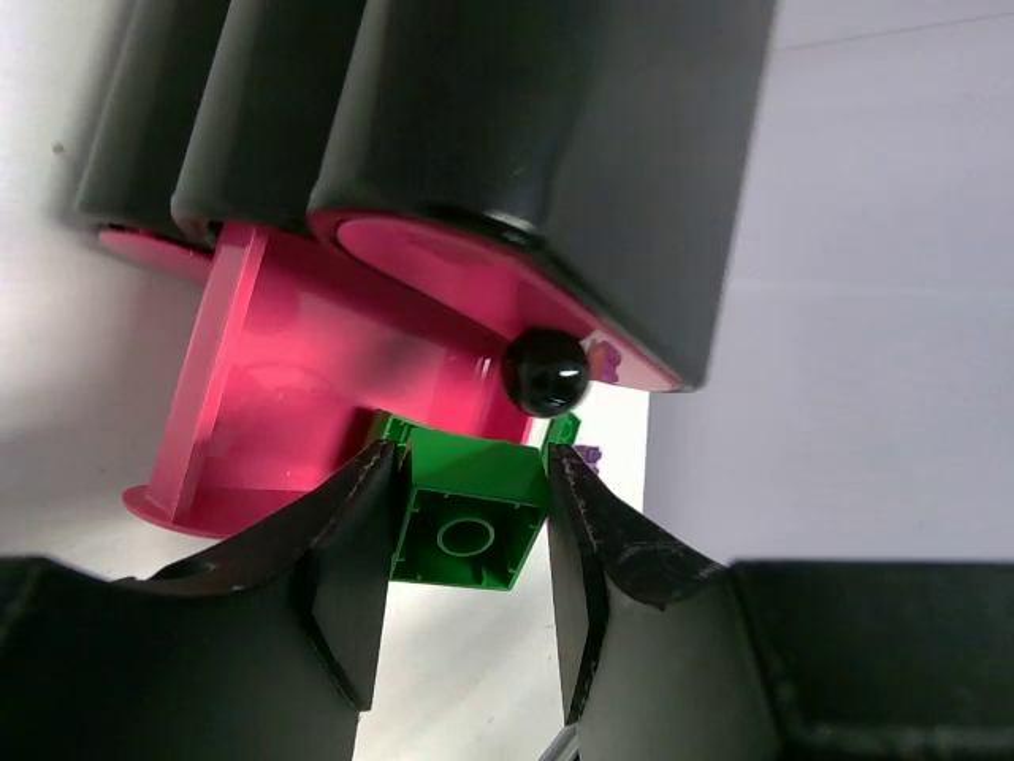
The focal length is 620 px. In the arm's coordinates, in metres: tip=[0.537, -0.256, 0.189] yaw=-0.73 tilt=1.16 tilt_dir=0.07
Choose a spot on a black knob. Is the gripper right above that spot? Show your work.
Black knob: at (547, 373)
Where the gripper would land: (472, 456)
Offset right in the picture ≈ 0.055 m
Offset up in the picture ≈ 0.013 m
Picture right, in the arm's axes = (cos(yaw), sin(yaw)) = (cos(-0.73), sin(-0.73)) = (0.745, -0.667)
Picture up, in the arm's axes = (-sin(yaw), cos(yaw)) = (0.667, 0.745)
Move = offset right × picture right + offset up × picture up = 0.055 × (0.745, -0.667) + 0.013 × (0.667, 0.745) = (0.050, -0.027) m
New position = tip + move = (0.537, -0.256) + (0.050, -0.027) = (0.587, -0.283) m
Distance to move = √(0.050² + (-0.027)²) = 0.057 m
Lined up (within 0.02 m)? 0.057 ≥ 0.02, so no
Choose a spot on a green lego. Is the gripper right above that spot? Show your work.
Green lego: at (477, 508)
Where the gripper would land: (472, 456)
Offset right in the picture ≈ -0.007 m
Offset up in the picture ≈ -0.009 m
Picture right, in the arm's axes = (cos(yaw), sin(yaw)) = (cos(-0.73), sin(-0.73)) = (0.745, -0.667)
Picture up, in the arm's axes = (-sin(yaw), cos(yaw)) = (0.667, 0.745)
Move = offset right × picture right + offset up × picture up = -0.007 × (0.745, -0.667) + (-0.009) × (0.667, 0.745) = (-0.011, -0.002) m
New position = tip + move = (0.537, -0.256) + (-0.011, -0.002) = (0.526, -0.258) m
Distance to move = √((-0.011)² + (-0.002)²) = 0.011 m
Lined up (within 0.02 m)? 0.011 < 0.02, so yes
